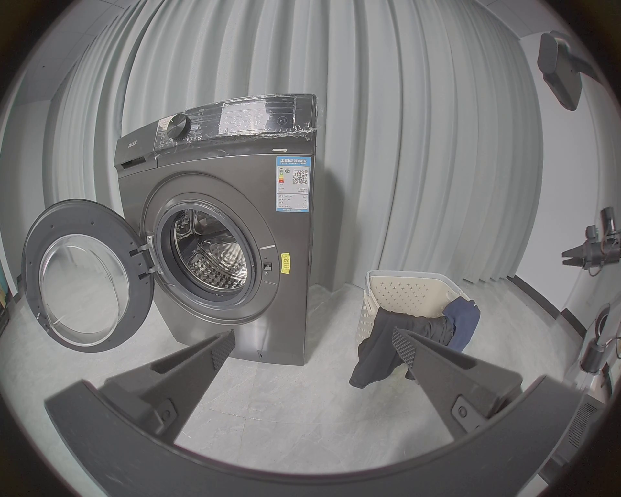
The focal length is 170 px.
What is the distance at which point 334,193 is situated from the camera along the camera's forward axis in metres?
0.841

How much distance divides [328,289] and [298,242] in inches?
30.39

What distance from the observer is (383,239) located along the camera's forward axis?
3.036 ft

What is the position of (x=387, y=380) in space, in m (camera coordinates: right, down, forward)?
(0.306, 0.526, 0.520)

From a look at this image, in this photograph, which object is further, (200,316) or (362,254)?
(362,254)

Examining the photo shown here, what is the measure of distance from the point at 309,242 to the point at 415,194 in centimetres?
78.6

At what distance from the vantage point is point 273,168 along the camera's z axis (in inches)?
11.99

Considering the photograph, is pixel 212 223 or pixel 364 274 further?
pixel 364 274

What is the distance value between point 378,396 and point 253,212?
0.737m

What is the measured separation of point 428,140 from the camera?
2.316 feet

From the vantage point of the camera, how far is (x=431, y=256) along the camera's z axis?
97.1 centimetres

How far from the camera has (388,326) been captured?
393 millimetres

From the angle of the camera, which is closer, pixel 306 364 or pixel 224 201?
pixel 224 201

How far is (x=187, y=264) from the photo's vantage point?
53.1 cm

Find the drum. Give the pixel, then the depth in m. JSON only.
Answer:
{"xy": [209, 251], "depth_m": 0.706}

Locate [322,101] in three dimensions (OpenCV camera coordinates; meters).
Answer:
(0.058, -0.719, 0.667)

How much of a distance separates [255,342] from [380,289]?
1.705 feet

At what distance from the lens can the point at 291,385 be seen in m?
0.510
